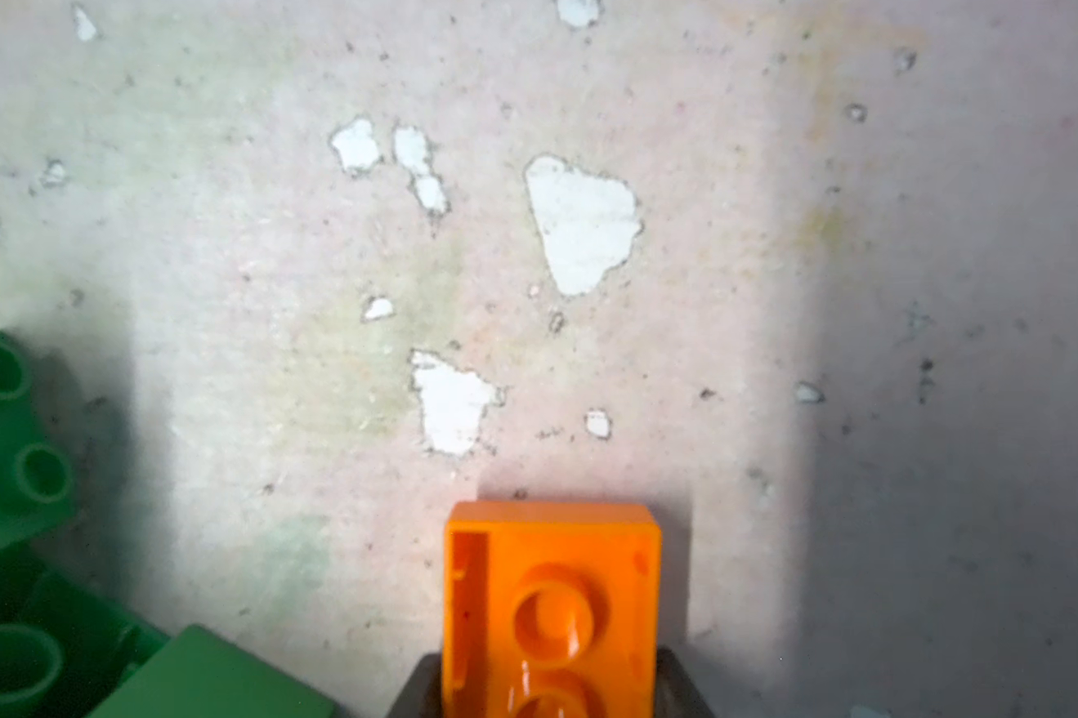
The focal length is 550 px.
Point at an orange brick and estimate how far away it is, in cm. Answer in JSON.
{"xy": [552, 568], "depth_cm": 8.2}
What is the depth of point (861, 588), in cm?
9.7
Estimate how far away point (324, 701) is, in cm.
9.6
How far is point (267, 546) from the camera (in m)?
0.10
